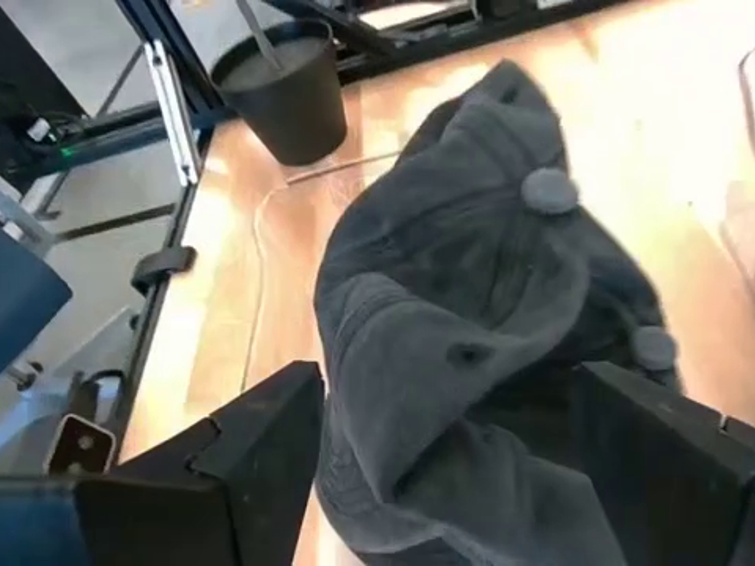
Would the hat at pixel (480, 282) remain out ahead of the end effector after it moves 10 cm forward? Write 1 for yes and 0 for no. 0
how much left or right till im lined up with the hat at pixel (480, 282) 1.5 cm to the right.
